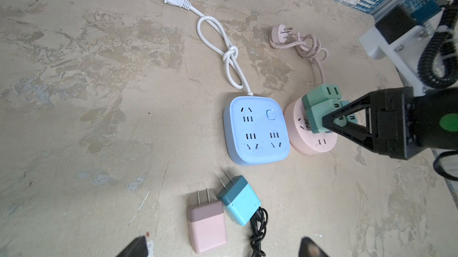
1. Toward which side edge of the image should the teal charger at pixel <239, 203> be moved to line up with the gripper?
left
2. Regarding the picture, is the pink charger at pixel <206, 229> down or up from the square blue power strip at pixel <257, 131>?
down
3. Looking across the image horizontally, which side of the gripper fingers is the square blue power strip at pixel <257, 131> on?
right
4. State whether the gripper appears to the left or right of the pink charger at pixel <206, 229> in the photo.
right
